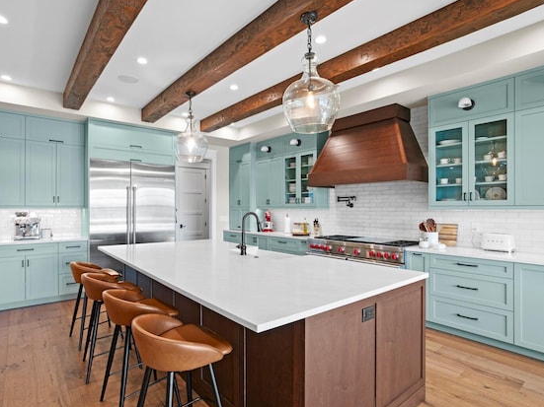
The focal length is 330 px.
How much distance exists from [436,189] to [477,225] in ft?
1.91

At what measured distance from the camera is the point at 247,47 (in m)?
2.76

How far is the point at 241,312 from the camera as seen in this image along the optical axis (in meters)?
1.43

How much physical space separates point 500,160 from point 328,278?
8.28ft

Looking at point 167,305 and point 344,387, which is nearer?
point 344,387

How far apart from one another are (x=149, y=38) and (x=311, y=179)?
2806mm

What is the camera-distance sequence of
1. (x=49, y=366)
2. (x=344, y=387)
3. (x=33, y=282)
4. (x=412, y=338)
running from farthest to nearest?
(x=33, y=282)
(x=49, y=366)
(x=412, y=338)
(x=344, y=387)

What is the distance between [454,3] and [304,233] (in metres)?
3.69

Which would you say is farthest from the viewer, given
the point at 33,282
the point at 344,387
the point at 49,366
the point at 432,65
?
the point at 33,282

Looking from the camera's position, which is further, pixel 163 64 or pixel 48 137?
pixel 48 137

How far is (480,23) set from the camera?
2412mm

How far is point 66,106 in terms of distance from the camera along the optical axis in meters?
4.44

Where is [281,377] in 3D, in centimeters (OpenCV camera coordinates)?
(5, 85, 163)

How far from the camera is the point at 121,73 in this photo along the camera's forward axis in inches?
148

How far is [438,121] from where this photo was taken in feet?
12.5

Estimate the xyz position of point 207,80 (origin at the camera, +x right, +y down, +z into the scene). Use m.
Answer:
(-0.67, -1.29, 3.47)

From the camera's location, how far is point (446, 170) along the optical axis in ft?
12.7

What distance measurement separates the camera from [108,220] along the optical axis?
4.99m

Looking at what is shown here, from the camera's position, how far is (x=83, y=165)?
508 centimetres

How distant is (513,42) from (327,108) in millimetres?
1953

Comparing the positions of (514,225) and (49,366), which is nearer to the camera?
(49,366)

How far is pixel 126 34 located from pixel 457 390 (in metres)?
3.91

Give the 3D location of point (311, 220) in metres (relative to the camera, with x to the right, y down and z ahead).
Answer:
(0.69, 0.29, 5.87)
